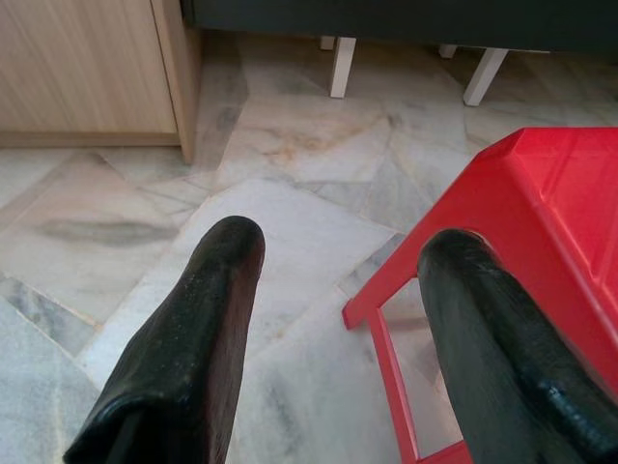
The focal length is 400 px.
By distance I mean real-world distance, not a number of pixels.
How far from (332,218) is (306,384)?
1.125 feet

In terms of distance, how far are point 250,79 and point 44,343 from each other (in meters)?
0.791

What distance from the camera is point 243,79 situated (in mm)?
1058

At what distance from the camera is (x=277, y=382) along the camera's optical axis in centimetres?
61.9

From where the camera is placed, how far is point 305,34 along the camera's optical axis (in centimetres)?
81.5

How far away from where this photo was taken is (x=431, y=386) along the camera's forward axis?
652 millimetres

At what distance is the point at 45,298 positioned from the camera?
2.137 feet

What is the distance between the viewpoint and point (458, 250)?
88 mm

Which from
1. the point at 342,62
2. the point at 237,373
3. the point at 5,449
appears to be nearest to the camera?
the point at 237,373

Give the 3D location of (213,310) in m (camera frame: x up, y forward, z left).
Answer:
(-0.013, 0.064, 0.016)

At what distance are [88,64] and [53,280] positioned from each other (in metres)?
0.373

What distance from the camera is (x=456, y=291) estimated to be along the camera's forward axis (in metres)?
0.081

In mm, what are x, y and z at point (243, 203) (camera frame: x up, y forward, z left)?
(61, 816, 141)

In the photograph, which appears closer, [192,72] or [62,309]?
[62,309]

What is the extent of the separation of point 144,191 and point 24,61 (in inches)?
11.37

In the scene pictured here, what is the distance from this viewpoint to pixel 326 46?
1.195 metres

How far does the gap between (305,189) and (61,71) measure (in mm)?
493

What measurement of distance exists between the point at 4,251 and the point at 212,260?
80.9 centimetres

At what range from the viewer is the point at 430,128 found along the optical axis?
3.413 feet

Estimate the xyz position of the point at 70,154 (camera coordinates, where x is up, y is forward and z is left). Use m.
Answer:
(0.171, 0.836, 0.523)

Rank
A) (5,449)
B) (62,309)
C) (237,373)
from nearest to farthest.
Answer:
(237,373) → (5,449) → (62,309)

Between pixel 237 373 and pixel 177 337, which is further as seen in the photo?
pixel 237 373

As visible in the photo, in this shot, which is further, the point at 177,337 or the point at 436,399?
the point at 436,399
